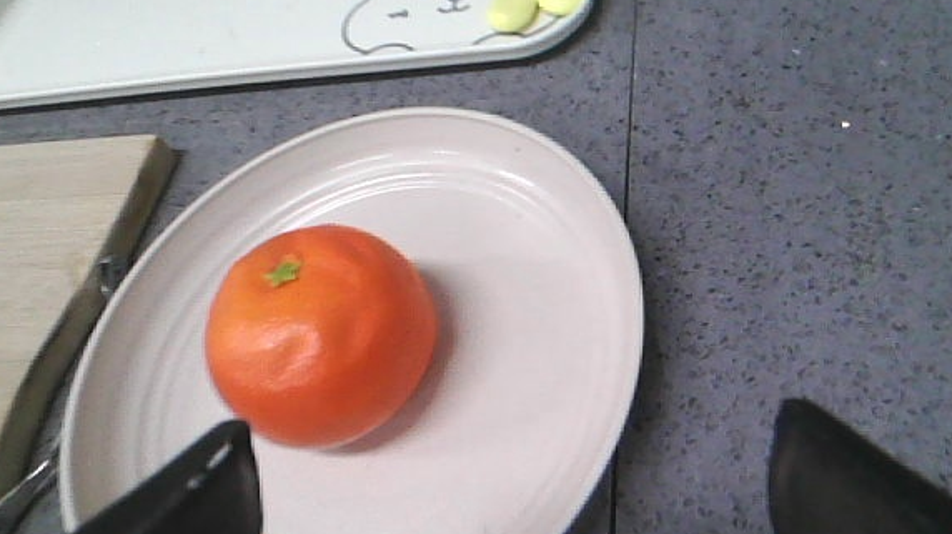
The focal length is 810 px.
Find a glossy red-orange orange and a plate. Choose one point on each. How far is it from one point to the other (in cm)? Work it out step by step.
Glossy red-orange orange: pixel (322, 328), depth ≈ 23.4 cm
Plate: pixel (400, 531), depth ≈ 24.9 cm
Gap in the image plane ≈ 6.6 cm
Depth gap = 24.9 - 23.4 = 1.5 cm
Straight-line distance = sqrt(gap in the image plane^2 + depth gap^2) = sqrt(6.6^2 + 1.5^2) = 6.8 cm
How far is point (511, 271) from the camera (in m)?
0.293
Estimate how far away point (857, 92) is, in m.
0.298
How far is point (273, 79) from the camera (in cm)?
39.3
